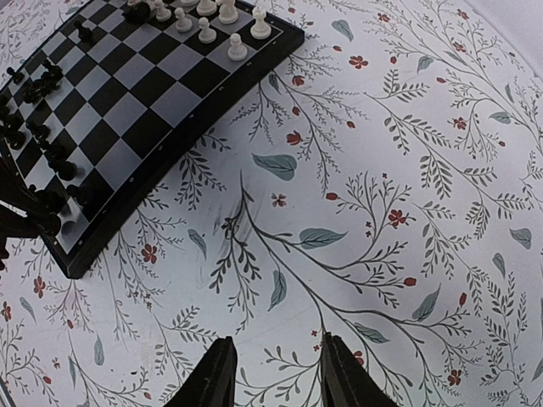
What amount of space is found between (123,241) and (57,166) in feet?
0.291

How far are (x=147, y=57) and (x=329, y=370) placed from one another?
26.7 cm

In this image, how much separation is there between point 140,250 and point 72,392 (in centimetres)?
14.9

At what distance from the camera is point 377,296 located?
18.4cm

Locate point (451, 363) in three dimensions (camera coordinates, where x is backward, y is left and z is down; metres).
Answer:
(-0.168, -0.137, 0.123)

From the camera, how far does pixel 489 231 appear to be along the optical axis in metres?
0.191

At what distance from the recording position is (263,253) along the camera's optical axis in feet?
0.639

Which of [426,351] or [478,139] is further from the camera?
[478,139]

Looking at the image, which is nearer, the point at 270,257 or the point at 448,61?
the point at 270,257

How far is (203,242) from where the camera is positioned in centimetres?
19.8

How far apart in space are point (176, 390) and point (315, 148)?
8.18 inches

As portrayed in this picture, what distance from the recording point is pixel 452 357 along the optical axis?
169 millimetres

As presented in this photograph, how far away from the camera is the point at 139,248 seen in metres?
0.198

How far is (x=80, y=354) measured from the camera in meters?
0.177

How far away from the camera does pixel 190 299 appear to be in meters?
0.188

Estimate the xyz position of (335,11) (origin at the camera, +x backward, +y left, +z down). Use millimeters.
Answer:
(-250, -65, -197)

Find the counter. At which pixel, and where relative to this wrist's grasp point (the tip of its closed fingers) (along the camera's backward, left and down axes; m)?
(407,153), offset (-0.116, -0.105, -0.091)

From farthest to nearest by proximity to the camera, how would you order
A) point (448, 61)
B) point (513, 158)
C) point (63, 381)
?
point (448, 61) → point (513, 158) → point (63, 381)

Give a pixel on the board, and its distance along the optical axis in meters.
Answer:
[127, 110], 0.209 meters
